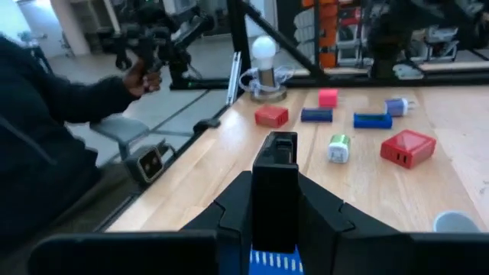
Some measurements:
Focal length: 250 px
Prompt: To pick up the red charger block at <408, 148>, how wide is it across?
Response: Approximately 6.3 centimeters.

